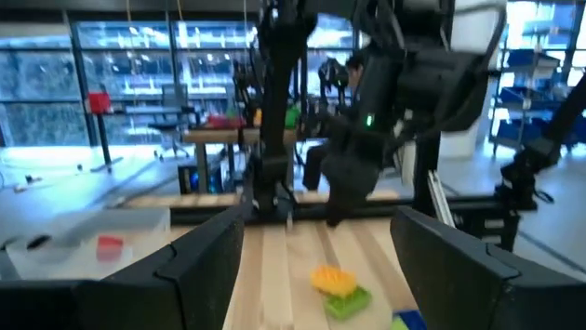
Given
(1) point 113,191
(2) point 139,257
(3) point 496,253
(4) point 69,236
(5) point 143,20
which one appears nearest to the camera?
(3) point 496,253

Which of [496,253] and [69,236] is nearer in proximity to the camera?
[496,253]

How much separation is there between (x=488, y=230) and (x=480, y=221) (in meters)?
0.030

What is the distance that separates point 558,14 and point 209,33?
4.620m

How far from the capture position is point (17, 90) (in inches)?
168.74

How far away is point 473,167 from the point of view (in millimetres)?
3446

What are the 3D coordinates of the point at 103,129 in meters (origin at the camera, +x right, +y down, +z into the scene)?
(-2.728, -0.510, 4.333)

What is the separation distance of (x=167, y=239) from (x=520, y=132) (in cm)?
460.6

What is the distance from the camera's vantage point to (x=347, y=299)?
41.1 cm

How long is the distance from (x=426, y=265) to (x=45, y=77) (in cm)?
563.0

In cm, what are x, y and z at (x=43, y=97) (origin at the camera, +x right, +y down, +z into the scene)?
(-358.9, -97.6, 431.5)

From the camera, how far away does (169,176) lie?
12.181ft

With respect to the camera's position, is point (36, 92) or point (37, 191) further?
point (36, 92)

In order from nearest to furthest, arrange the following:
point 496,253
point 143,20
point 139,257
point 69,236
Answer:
point 496,253 < point 139,257 < point 69,236 < point 143,20

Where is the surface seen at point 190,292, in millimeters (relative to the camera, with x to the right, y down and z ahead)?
(-21, 27, 62)

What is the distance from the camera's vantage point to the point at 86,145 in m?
4.490

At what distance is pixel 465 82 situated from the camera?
26.3 cm

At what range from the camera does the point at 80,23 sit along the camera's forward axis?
4120 mm

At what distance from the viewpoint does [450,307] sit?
7.3 cm

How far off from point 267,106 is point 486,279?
53.4 cm

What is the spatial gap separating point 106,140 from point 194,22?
2127 mm

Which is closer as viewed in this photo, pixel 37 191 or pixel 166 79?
pixel 37 191

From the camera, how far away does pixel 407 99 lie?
30.3 cm
